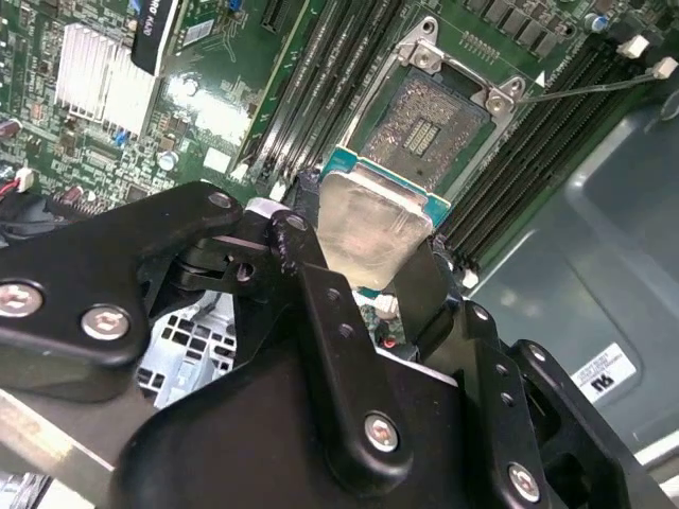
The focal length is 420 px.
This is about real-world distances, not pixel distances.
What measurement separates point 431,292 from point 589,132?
0.543 feet

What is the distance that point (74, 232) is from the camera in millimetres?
72

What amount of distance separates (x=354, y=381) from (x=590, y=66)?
0.222 meters

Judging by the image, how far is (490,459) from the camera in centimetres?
6.8

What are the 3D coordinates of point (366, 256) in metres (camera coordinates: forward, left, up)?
(0.154, -0.011, -0.001)

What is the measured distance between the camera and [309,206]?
0.409 ft

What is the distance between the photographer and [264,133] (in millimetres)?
227

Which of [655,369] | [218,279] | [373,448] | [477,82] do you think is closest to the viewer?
[373,448]

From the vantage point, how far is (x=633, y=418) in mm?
160

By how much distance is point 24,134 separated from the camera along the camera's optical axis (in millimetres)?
234

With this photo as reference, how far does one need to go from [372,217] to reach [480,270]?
157 millimetres

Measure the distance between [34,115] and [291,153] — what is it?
0.141m

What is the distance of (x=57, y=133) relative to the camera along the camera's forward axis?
23.3 cm

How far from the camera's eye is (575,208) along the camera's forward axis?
0.236 metres

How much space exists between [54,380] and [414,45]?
0.206 m

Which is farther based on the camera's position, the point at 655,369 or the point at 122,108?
the point at 122,108

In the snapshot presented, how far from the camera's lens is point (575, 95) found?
0.218 metres

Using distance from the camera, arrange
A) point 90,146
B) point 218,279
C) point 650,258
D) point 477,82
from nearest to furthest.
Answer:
point 218,279 < point 650,258 < point 477,82 < point 90,146

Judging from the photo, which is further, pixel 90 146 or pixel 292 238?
pixel 90 146

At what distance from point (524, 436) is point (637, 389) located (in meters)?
0.124

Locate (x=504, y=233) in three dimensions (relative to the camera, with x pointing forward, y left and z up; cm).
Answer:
(26.7, -10.6, 1.2)

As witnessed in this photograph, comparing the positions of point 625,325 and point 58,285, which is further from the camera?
point 625,325

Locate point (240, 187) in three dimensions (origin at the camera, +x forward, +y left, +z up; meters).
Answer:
(0.252, 0.058, 0.039)
